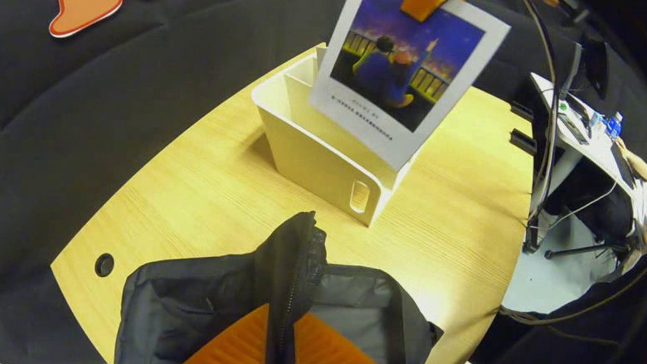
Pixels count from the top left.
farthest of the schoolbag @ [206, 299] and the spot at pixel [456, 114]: spot at pixel [456, 114]
